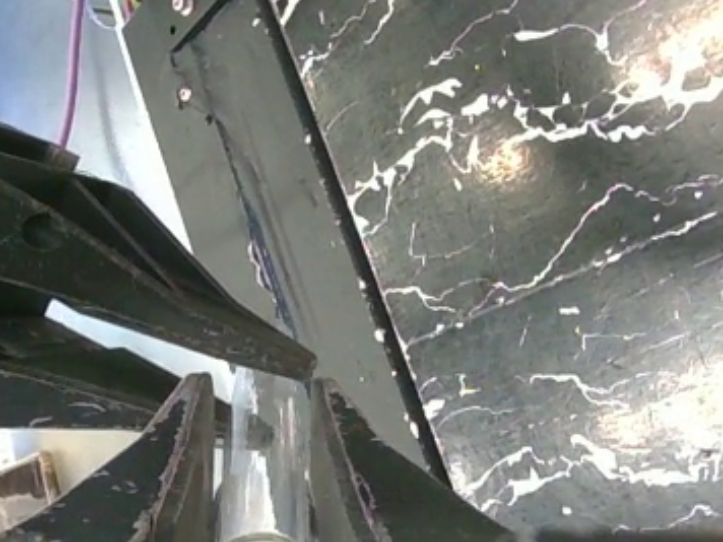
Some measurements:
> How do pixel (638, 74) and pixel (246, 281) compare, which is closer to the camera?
Pixel (638, 74) is closer.
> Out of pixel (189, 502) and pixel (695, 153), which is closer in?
Pixel (189, 502) is closest.
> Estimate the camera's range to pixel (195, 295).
Its depth is about 21.0 centimetres.
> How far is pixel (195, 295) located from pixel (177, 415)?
9.7 centimetres
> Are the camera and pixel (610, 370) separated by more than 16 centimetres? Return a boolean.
true
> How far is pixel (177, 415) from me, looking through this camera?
Around 11.6 centimetres.
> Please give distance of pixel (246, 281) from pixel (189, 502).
Close to 37.9 centimetres.
